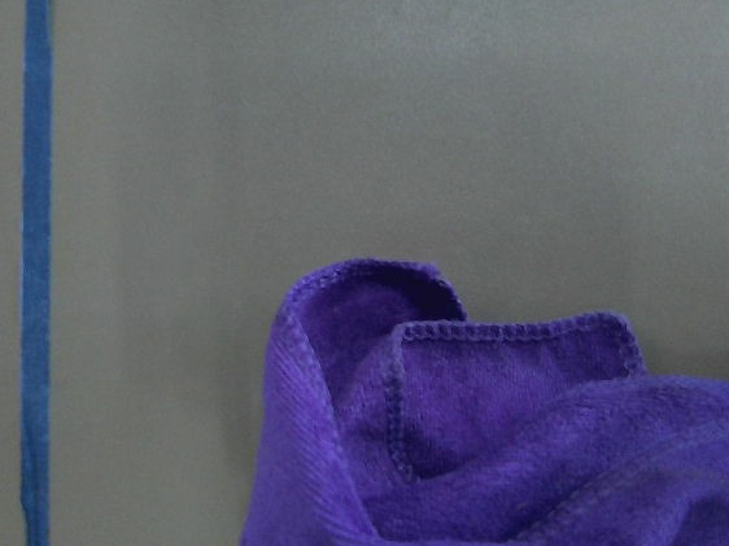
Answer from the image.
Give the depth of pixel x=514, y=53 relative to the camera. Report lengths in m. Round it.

0.19

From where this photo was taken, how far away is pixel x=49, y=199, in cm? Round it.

20

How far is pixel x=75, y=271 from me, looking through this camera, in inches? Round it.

8

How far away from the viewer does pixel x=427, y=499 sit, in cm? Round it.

15

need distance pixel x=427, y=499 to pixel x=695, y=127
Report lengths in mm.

138

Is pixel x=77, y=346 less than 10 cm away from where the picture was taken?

No

